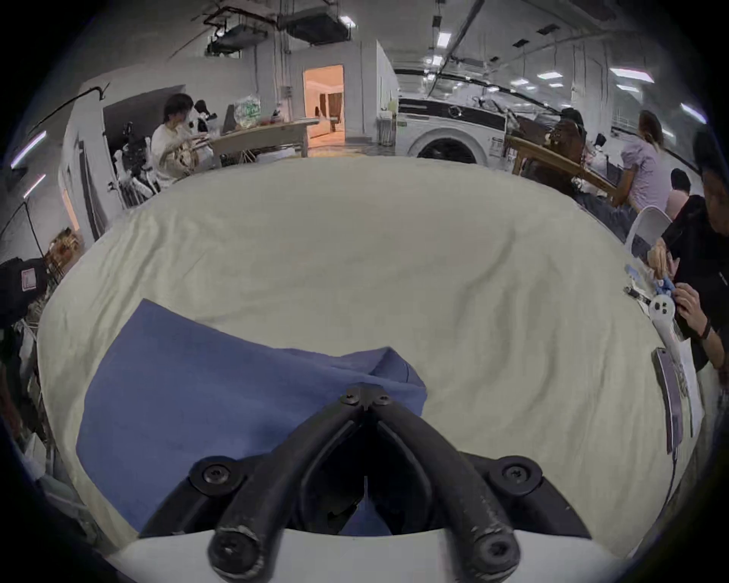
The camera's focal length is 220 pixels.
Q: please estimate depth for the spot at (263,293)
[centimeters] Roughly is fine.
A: 18 cm, roughly.
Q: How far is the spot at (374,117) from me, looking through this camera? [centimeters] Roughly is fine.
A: About 442 cm.
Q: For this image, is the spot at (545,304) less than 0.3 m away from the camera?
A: Yes.
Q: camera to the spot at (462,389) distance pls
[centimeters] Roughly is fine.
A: Its depth is about 12 cm.
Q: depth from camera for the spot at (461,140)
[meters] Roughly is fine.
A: About 0.87 m from the camera.
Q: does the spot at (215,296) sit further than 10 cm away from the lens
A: Yes.
